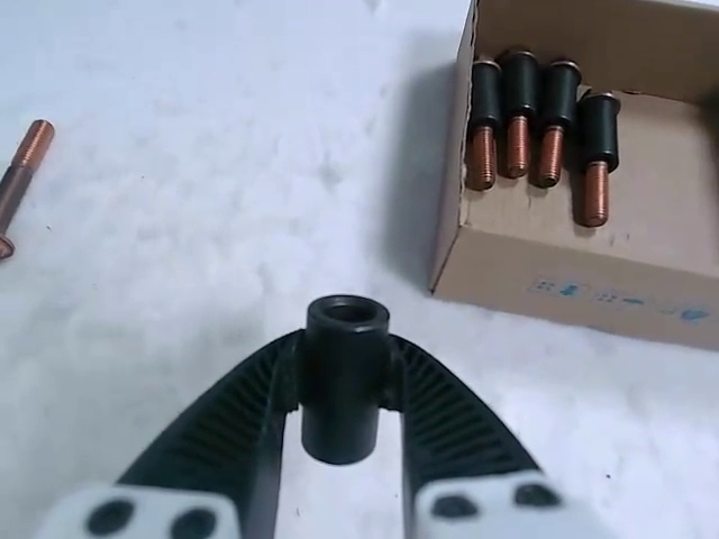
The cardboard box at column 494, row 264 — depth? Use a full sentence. The image puts the cardboard box at column 494, row 264 at a depth of 17.4 cm.
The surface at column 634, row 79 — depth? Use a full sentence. The image puts the surface at column 634, row 79 at a depth of 26.0 cm.
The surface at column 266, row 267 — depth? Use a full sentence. The image puts the surface at column 266, row 267 at a depth of 21.2 cm.
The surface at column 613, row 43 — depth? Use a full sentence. The image puts the surface at column 613, row 43 at a depth of 24.5 cm.
